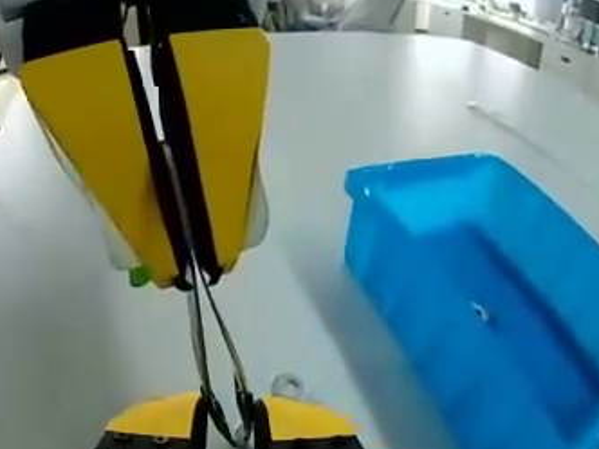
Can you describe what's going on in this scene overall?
A gripper with yellow and black parts reaches down over a pale, smooth table, with a small ring-shaped piece near its tips. To the right is an open blue bin with a small metallic-looking item inside. The background looks like a bright room with counters and some clutter.
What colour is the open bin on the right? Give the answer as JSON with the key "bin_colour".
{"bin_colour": "blue"}
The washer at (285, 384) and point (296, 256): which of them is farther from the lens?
point (296, 256)
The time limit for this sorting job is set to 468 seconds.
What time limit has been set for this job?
The time limit is 468 seconds.
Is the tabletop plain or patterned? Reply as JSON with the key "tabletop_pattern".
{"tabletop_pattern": "plain"}
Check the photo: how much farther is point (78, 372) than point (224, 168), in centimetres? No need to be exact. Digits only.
7
